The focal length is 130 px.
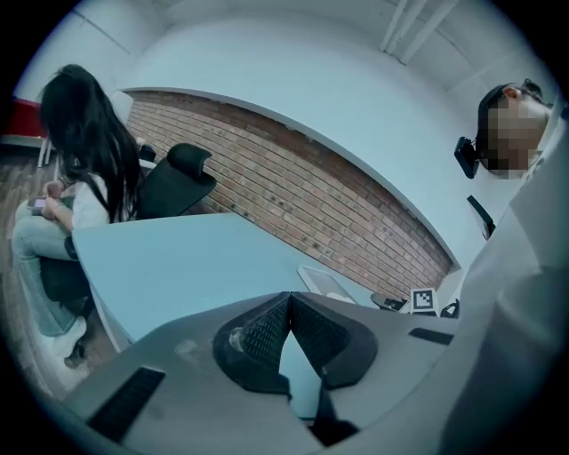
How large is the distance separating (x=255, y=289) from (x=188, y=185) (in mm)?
653

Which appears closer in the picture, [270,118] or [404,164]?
[404,164]

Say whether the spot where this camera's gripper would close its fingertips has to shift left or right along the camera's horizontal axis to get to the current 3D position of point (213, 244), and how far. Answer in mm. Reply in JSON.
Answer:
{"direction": "left", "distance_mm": 235}

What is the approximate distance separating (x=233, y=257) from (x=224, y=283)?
5.07 inches

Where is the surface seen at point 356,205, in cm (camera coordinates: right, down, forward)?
(47.0, -14.5, 83.9)

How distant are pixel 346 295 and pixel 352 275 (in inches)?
17.29

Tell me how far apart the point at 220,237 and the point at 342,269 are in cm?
81.9

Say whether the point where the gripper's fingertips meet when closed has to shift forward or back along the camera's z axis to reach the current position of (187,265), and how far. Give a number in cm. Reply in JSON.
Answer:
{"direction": "forward", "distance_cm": 13.9}

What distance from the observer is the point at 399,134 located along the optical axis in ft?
2.073

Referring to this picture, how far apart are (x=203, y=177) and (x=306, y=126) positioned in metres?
0.643

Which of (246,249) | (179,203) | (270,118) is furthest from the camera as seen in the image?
(270,118)

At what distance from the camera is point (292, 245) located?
0.886 m

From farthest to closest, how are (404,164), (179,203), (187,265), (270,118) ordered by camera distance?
1. (270,118)
2. (404,164)
3. (179,203)
4. (187,265)

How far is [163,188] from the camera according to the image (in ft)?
1.894

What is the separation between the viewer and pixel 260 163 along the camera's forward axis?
0.830 meters

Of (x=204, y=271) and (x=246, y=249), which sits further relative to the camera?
(x=246, y=249)

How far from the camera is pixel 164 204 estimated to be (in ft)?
1.792

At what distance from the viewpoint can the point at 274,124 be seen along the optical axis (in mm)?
792

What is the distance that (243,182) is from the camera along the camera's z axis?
84.9 centimetres

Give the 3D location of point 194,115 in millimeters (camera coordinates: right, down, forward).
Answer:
(-768, -936, 793)

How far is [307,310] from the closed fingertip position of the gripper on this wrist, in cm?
2.6

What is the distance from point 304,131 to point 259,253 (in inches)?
29.58

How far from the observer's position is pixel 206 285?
237 mm

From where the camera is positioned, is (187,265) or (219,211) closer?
(187,265)

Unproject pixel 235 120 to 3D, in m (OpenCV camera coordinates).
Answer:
(-0.375, -0.780, 0.795)

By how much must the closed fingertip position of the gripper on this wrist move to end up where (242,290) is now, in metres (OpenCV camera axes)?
(-0.110, 0.092, 0.176)

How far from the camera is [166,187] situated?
1.910ft
